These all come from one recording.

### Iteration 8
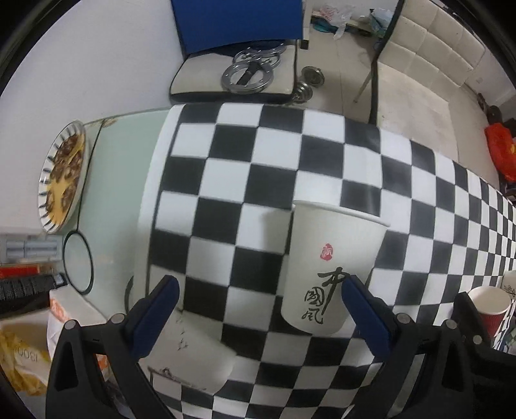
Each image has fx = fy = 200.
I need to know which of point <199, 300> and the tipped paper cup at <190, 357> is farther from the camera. Point <199, 300>
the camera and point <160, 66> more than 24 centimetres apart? Yes
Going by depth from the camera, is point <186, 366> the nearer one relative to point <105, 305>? Yes

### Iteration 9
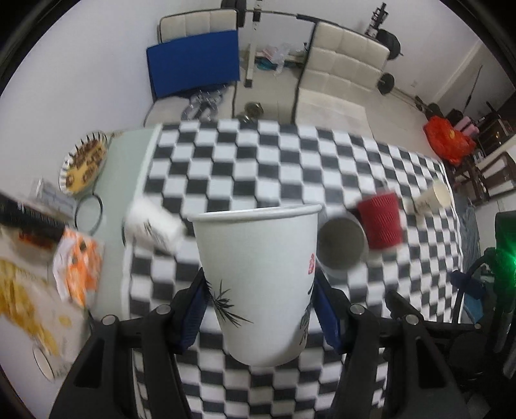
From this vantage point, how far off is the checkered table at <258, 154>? 38.6 centimetres
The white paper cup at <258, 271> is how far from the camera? 8.0 centimetres
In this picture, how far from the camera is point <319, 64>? 72.9 centimetres
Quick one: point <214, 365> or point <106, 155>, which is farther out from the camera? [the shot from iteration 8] Point <106, 155>
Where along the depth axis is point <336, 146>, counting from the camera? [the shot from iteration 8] 18.0 centimetres
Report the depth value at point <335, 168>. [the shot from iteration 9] 39.3 centimetres
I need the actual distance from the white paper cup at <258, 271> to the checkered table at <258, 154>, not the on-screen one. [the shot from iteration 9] 34.1 centimetres
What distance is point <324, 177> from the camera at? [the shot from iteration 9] 38.5 centimetres
